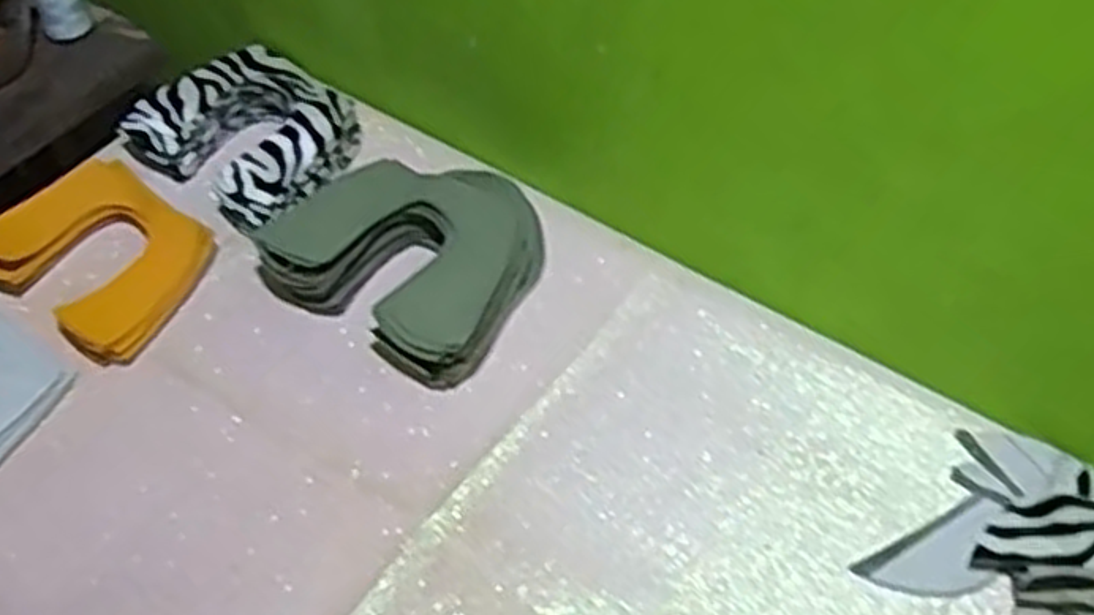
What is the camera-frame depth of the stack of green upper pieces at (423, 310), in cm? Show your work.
Edges: (267, 221), (488, 353)
Physical span parallel to the image plane ~ 18.1 cm
Span in pixels = sqrt((488 - 267)**2 + (353 - 221)**2) = 257 px
Focal length ~ 1120 px
Depth = focal length * physical span / span in pixels = 1120 * 18.1 / 257 = 78.9 cm
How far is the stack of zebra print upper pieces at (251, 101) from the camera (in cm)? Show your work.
Edges: (169, 81), (323, 185)
Physical span parallel to the image plane ~ 14.6 cm
Span in pixels = sqrt((323 - 169)**2 + (185 - 81)**2) = 186 px
Depth = focal length * physical span / span in pixels = 1120 * 14.6 / 186 = 87.9 cm
